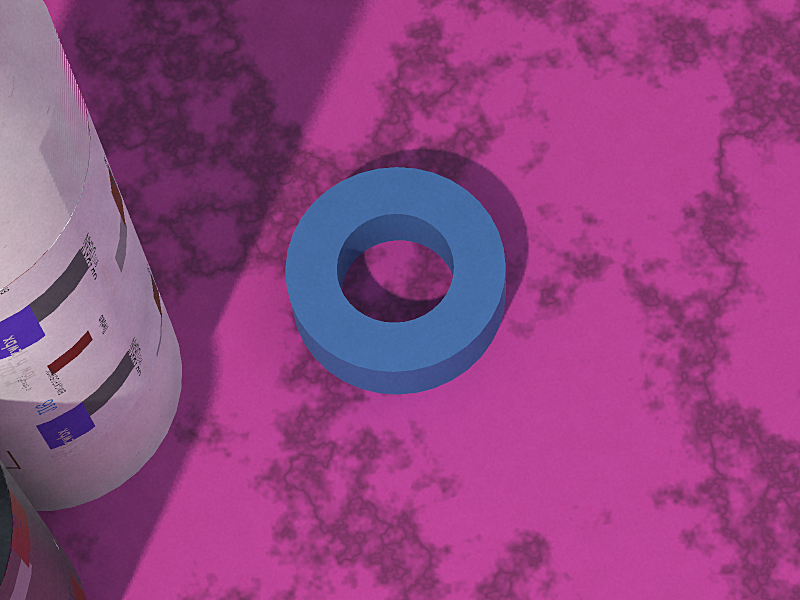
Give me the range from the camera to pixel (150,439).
620 mm.

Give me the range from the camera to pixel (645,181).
652 mm.

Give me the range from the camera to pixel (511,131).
659 mm.

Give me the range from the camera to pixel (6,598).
516 mm.

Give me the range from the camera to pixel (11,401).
542 mm.

